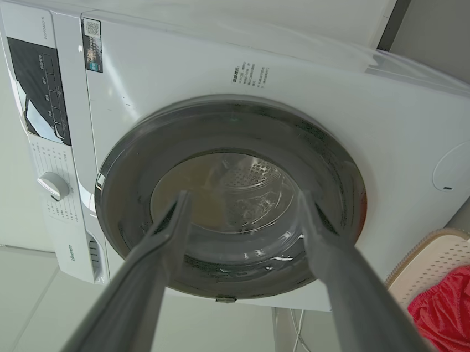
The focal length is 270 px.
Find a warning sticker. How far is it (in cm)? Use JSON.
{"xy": [249, 73], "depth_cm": 38.3}
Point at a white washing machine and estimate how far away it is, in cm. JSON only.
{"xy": [244, 110], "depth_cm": 36.8}
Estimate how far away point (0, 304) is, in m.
1.259
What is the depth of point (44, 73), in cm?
38.9
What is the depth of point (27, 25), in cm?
35.5
